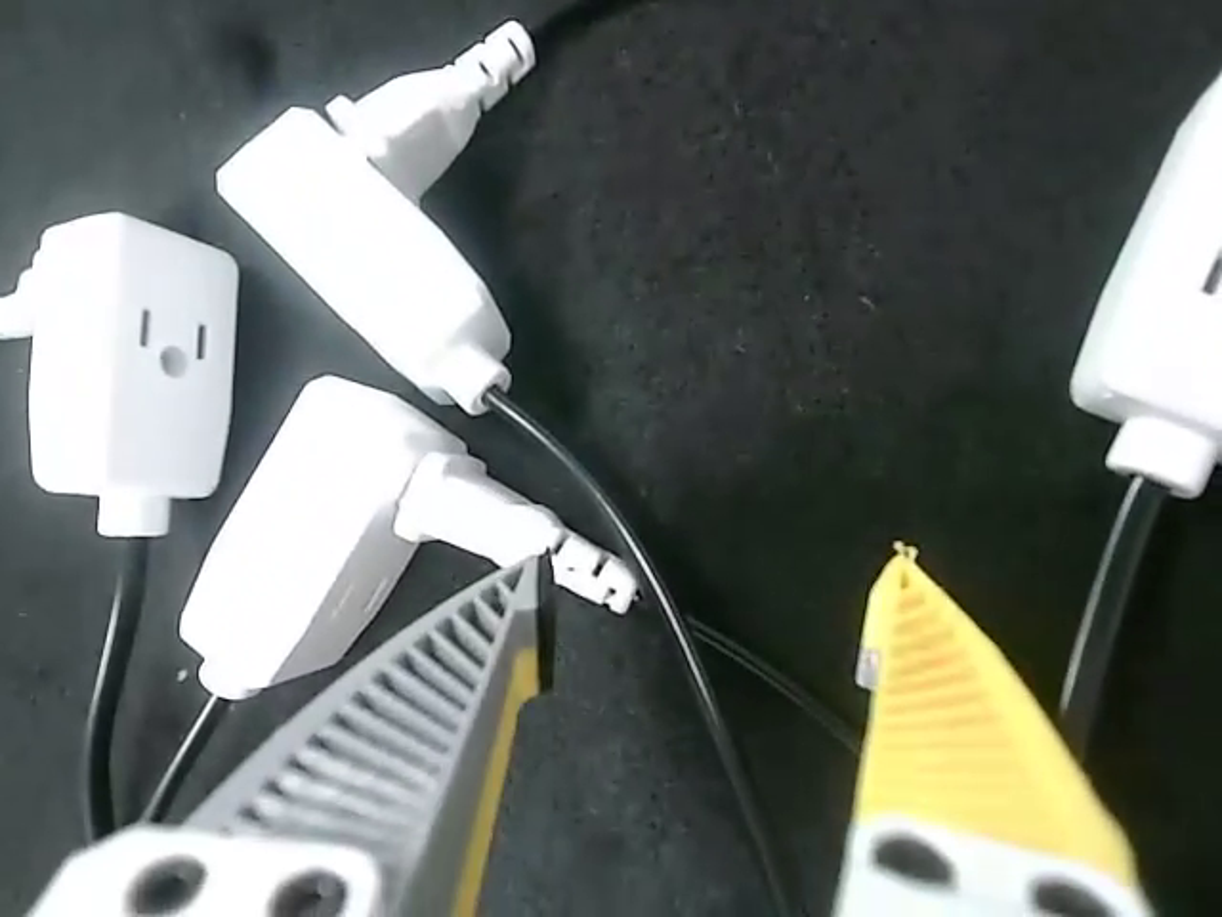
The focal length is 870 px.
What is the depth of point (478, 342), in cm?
13.8
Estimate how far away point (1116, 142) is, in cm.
13.3
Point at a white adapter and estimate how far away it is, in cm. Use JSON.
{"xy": [1148, 373], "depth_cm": 11.3}
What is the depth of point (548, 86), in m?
0.161
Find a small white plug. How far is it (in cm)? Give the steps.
Location: (125, 300)
Endpoints: (125, 214), (125, 535)
Size in the image = 535 - 214 = 321 px
True size ~ 5.6 cm
Depth = focal length * true size / size in the image = 870 * 5.6 / 321 = 15.2 cm
